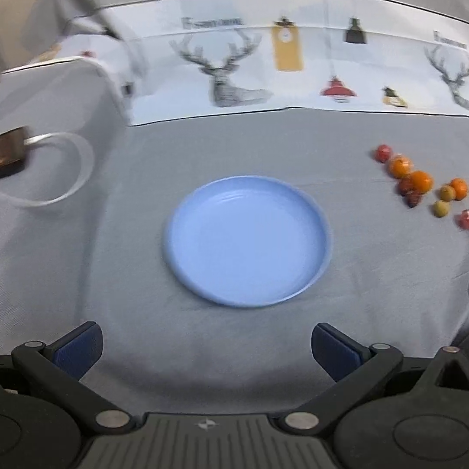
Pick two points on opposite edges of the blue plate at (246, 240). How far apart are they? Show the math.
Actual span ~ 20.1 cm
Edge pixels: (165, 241), (331, 241)
Apparent span = 331 - 165 = 166 px
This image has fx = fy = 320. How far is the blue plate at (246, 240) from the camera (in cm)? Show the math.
Distance = focal length * actual span / apparent span = 320 * 20.1 / 166 = 38.7 cm
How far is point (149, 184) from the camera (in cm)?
48.9
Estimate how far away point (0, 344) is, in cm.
21.9
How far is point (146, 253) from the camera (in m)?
0.409
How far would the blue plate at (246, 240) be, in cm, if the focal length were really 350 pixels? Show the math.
Distance = focal length * actual span / apparent span = 350 * 20.1 / 166 = 42.4 cm
